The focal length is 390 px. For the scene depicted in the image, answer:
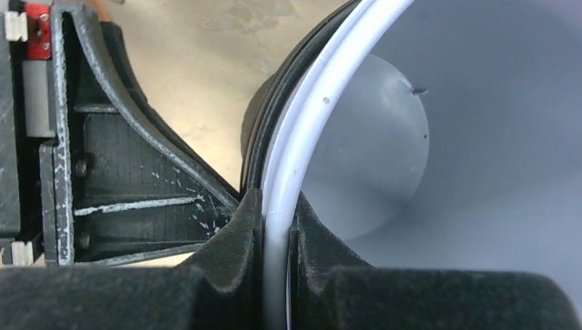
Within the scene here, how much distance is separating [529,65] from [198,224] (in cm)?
16.6

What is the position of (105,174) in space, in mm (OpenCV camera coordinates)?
(-77, 4, 160)

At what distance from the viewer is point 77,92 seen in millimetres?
146

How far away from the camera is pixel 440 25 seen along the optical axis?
6.72 inches

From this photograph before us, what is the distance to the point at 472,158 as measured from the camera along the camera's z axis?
21.3cm

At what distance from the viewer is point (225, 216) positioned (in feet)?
0.583

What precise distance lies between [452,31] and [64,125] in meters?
0.164

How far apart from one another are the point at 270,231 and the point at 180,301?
0.234 feet

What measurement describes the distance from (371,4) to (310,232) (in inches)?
2.37

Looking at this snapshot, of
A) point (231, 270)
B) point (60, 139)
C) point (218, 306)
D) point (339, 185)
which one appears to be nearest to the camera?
point (218, 306)

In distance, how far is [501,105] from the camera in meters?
0.197

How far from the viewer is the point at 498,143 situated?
204 millimetres

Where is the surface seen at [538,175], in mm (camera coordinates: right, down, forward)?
(123, 5, 196)

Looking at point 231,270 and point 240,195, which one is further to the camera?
point 240,195

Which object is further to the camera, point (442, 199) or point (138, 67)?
point (138, 67)

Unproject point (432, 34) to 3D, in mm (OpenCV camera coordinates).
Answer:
(64, -59, 177)

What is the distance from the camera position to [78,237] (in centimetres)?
15.3

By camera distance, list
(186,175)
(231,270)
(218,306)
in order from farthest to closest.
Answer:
1. (186,175)
2. (231,270)
3. (218,306)

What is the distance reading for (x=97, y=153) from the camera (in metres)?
0.157

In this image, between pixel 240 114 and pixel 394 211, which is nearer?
pixel 394 211

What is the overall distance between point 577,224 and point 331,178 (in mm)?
119

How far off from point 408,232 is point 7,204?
0.626ft

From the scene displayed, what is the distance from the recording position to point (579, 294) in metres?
0.183
